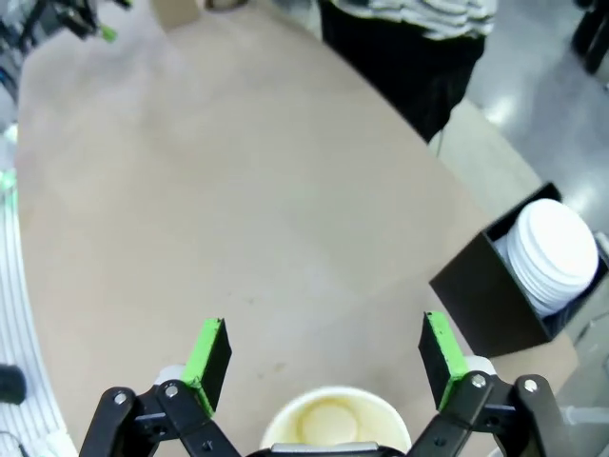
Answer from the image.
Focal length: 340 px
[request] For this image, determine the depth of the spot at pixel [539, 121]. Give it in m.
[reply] Around 1.645 m.
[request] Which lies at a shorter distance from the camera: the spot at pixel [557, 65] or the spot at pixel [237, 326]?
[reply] The spot at pixel [237, 326].
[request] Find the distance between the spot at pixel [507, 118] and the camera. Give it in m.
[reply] Around 1.651 m.
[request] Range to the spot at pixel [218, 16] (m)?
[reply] Around 0.604 m.
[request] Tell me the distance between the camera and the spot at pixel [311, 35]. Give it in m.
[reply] Around 0.561 m.
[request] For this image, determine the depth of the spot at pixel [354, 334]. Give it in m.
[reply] Around 0.358 m.
